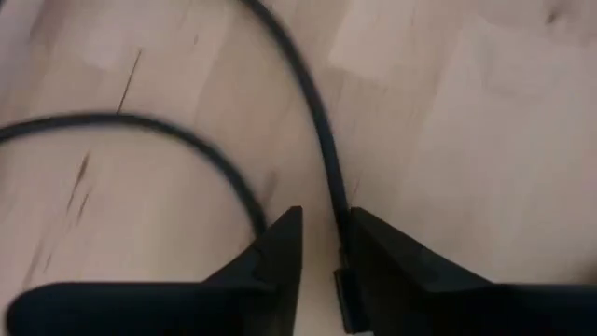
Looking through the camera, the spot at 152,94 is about 5.4 inches away.
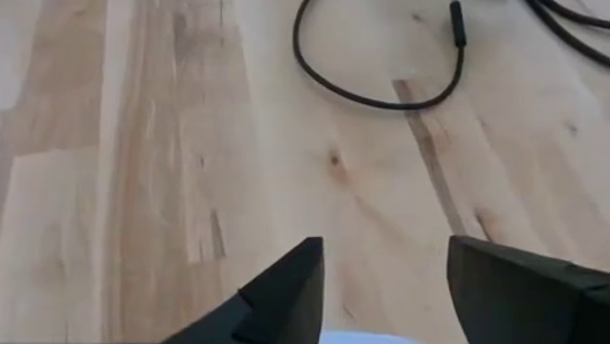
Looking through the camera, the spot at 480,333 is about 3.4 inches away.
